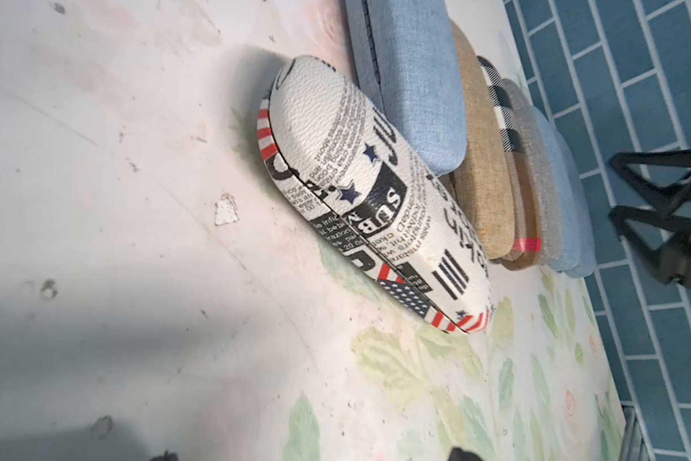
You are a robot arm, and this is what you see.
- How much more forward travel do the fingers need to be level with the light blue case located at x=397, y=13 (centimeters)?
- 16.4 cm ahead.
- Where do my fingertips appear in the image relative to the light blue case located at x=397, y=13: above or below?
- In the image, the fingertips are below the light blue case located at x=397, y=13.
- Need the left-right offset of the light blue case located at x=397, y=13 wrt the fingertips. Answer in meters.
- 0.045 m right to line up with the light blue case located at x=397, y=13.
